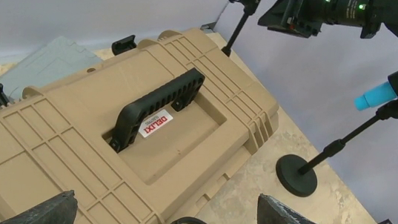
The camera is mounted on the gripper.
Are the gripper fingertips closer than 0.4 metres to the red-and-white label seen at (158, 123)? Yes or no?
Yes.
